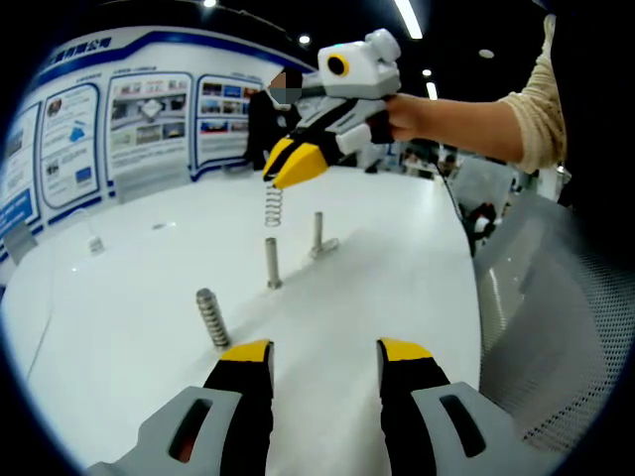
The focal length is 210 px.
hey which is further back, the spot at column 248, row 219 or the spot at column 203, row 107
The spot at column 203, row 107
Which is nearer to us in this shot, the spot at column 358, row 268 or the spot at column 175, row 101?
The spot at column 358, row 268
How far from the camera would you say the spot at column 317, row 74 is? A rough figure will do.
Around 2.1 meters
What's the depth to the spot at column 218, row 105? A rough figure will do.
Around 1.8 meters
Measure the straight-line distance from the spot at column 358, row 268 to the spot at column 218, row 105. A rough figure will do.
Around 2.5 meters
